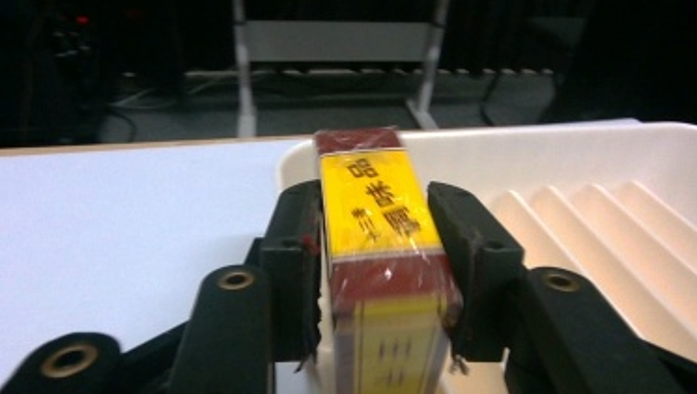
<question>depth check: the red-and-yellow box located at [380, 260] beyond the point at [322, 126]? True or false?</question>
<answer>false</answer>
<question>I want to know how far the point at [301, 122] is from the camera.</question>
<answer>1.76 metres</answer>
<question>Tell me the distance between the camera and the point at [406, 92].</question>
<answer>2.09 metres</answer>
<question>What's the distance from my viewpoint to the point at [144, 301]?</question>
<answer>0.21 metres</answer>
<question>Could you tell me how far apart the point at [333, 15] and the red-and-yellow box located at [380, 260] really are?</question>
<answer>1.75 metres</answer>
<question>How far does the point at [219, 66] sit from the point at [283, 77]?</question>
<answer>0.45 metres</answer>
